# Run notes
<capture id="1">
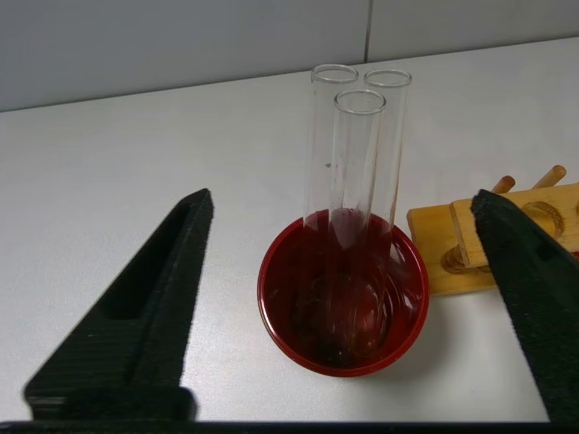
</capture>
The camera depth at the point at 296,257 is 210 millimetres.
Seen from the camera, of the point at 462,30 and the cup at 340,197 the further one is the point at 462,30.
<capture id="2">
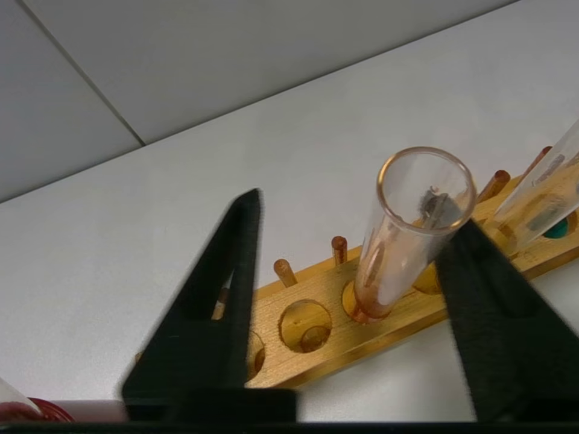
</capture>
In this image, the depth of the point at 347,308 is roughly 161 millimetres.
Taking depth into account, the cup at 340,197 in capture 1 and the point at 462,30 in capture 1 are 239 millimetres apart.
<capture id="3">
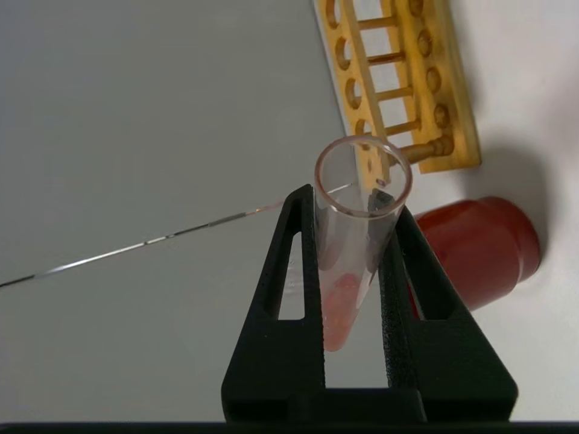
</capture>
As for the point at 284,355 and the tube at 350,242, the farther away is the tube at 350,242.
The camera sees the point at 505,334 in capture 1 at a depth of 250 millimetres.
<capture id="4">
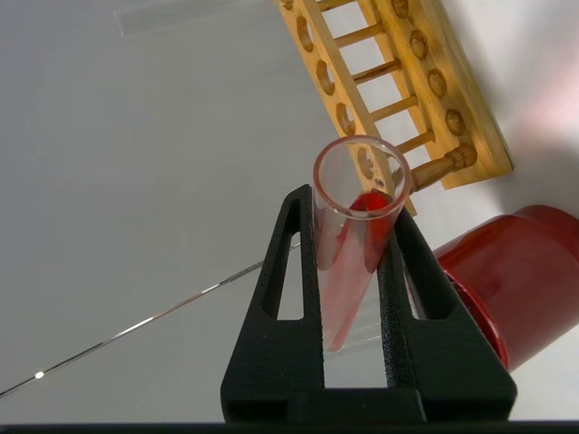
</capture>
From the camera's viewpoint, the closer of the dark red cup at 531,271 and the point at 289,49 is the dark red cup at 531,271.
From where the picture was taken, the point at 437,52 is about 244 millimetres away.
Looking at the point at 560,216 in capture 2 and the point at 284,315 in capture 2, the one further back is the point at 284,315 in capture 2.
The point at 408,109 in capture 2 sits 300 millimetres from the camera.
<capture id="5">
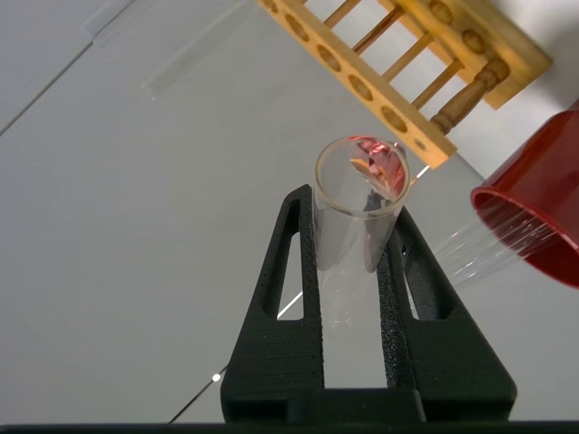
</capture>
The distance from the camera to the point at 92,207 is 479 millimetres.
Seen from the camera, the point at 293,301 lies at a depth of 454 millimetres.
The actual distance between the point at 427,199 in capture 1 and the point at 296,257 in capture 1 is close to 136 millimetres.
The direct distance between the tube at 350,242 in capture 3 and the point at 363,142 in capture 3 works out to 27 millimetres.
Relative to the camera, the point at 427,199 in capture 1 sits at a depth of 293 millimetres.
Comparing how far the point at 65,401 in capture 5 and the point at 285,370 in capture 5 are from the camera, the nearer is the point at 285,370 in capture 5.
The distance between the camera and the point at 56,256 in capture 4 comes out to 395 millimetres.
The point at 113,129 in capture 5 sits 478 millimetres from the camera.
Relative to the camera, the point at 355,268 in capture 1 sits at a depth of 208 millimetres.
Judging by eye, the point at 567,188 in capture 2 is 115 millimetres from the camera.
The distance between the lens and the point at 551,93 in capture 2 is 286 millimetres.
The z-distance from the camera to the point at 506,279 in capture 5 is 430 millimetres.
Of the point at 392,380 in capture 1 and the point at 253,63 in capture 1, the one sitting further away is the point at 253,63 in capture 1.
